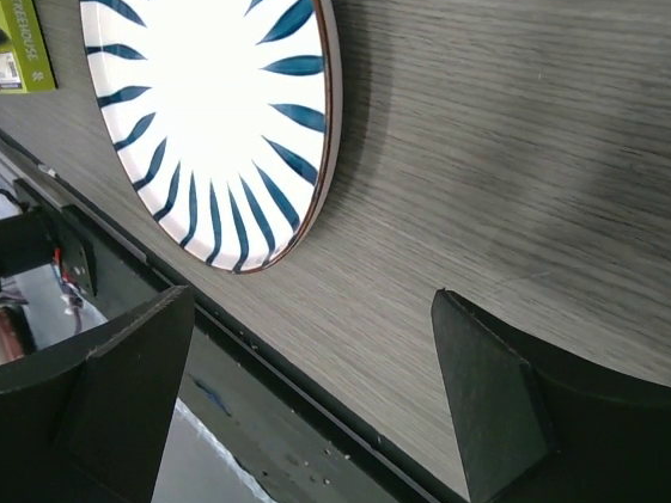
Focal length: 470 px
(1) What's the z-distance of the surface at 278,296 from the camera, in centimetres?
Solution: ~26.5 cm
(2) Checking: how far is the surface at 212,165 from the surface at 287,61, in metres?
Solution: ~0.083 m
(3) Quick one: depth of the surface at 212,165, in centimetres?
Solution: ~24.7 cm
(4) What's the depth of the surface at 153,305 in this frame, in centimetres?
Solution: ~12.1 cm
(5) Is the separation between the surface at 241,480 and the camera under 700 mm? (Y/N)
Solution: Y
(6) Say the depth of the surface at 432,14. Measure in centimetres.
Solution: ~14.9 cm
